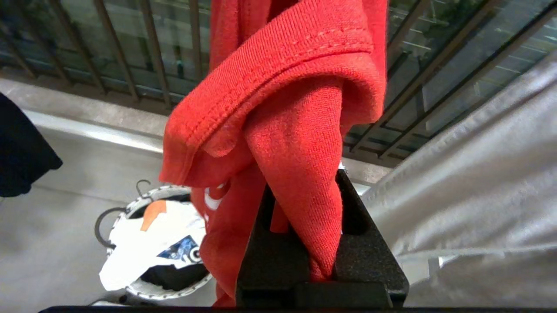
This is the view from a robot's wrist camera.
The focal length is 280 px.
The camera sees the point at (60, 95) at a depth of 100.6cm.
Relative to the camera, the point at (472, 261) sits at a depth of 48.0cm.
A straight line from the point at (60, 95) to the point at (132, 124) would be 27.0cm long.
